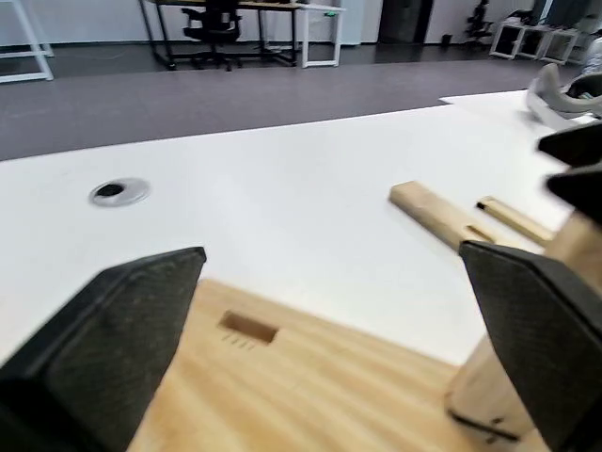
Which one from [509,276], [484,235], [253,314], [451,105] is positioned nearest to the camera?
[509,276]

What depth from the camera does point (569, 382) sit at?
0.055 metres

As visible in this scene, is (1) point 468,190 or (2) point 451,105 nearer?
(1) point 468,190

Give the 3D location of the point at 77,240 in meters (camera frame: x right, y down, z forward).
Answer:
(-0.220, 0.000, 0.268)

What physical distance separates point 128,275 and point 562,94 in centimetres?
83.3

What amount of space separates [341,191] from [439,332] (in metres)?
0.215

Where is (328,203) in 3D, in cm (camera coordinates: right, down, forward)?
(2.2, -4.7, 36.0)

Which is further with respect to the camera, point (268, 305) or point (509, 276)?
point (268, 305)

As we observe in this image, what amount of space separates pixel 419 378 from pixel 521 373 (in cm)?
13.5

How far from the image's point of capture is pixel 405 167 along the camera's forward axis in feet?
1.462

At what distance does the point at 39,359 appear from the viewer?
0.045m

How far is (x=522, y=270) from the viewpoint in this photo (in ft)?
0.223

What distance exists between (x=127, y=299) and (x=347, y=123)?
0.551m

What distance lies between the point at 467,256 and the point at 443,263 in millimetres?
222

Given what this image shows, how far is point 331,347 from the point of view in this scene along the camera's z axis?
0.198m

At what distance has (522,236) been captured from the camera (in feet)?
1.034

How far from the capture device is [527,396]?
6.7 centimetres

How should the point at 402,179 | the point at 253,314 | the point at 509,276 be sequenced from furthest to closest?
the point at 402,179
the point at 253,314
the point at 509,276

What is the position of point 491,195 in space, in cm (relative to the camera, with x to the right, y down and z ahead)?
(24.6, -6.2, 39.1)

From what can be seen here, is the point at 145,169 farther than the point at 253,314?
Yes

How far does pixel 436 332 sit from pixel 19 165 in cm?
49.2

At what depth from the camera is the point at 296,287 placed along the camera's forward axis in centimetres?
25.6

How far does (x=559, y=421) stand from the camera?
5.8 centimetres
